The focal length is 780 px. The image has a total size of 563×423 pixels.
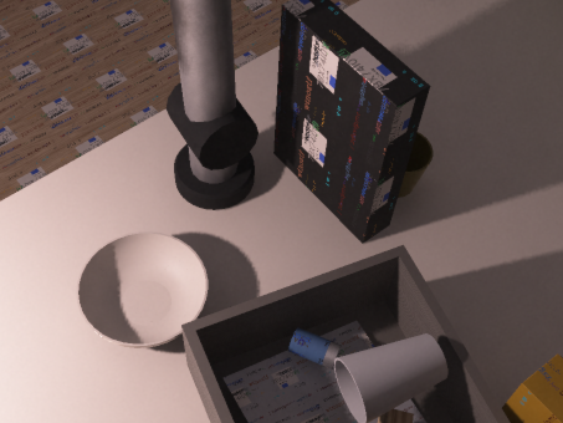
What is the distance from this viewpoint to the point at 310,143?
43.77 inches

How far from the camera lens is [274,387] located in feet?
3.162

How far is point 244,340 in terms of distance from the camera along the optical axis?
99.7 centimetres

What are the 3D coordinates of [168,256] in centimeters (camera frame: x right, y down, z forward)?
(-15.8, 6.3, 108.8)

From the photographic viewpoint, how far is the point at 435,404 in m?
0.999

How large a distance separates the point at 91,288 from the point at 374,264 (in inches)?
15.07

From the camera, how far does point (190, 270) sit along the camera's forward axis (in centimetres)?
107.3

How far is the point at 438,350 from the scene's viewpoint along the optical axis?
2.948ft

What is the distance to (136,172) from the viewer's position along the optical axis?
47.03 inches

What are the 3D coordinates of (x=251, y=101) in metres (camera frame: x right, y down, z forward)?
(-0.049, -0.178, 1.285)

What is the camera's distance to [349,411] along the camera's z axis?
3.173 feet

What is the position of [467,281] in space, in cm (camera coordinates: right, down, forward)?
(26.4, 10.0, 111.0)

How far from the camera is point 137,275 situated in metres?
1.086
